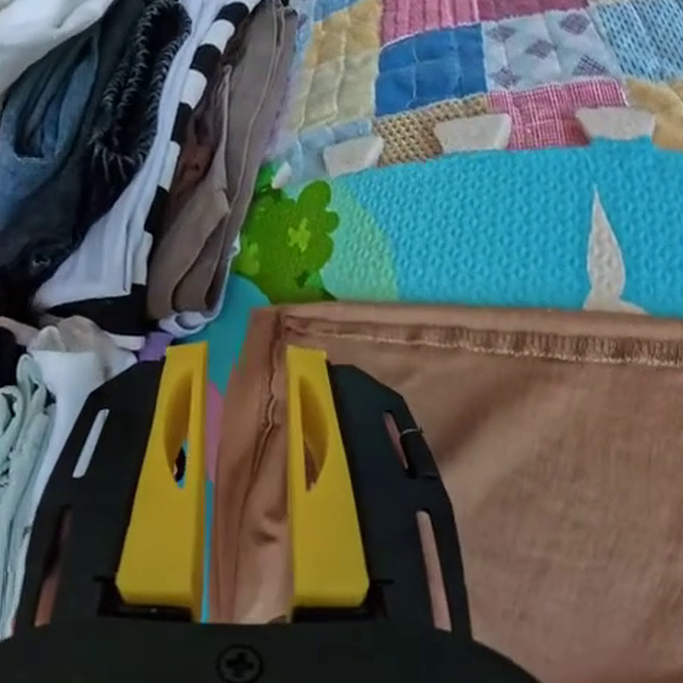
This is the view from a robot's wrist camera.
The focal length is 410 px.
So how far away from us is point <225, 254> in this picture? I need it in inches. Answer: 12.0 inches.
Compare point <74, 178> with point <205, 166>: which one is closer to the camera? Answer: Point <74, 178>.
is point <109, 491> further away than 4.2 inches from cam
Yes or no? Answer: No.
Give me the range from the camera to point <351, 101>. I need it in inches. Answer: 12.2 inches.
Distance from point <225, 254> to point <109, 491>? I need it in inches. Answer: 10.4 inches.
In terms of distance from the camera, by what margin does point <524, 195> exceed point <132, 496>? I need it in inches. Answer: 5.9 inches.
